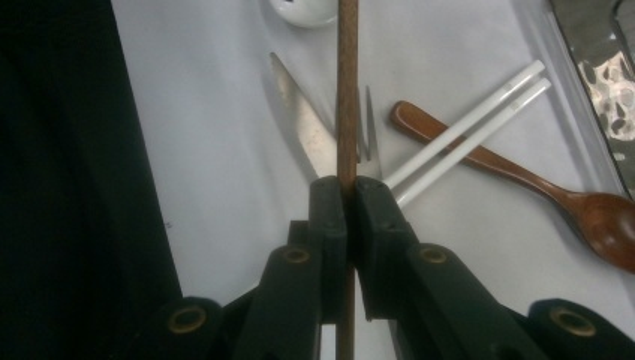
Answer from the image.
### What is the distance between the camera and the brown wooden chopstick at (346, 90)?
0.086 m

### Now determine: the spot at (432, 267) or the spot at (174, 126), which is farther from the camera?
The spot at (174, 126)

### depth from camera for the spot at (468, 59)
0.198 m

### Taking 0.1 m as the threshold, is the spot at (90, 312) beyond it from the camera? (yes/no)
Yes

